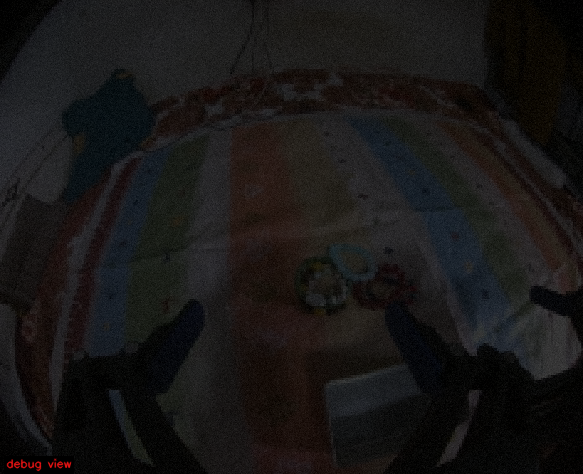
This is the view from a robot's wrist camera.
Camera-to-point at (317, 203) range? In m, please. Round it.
0.37
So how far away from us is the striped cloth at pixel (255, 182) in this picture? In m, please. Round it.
0.41
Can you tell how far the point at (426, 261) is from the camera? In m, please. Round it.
0.29
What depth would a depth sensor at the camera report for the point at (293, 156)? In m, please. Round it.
0.45
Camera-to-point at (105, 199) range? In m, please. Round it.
0.43
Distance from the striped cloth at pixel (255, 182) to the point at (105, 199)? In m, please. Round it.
0.44
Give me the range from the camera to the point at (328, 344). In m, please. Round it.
0.24
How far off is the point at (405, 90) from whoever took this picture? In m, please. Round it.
0.66
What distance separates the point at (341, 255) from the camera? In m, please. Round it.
0.32
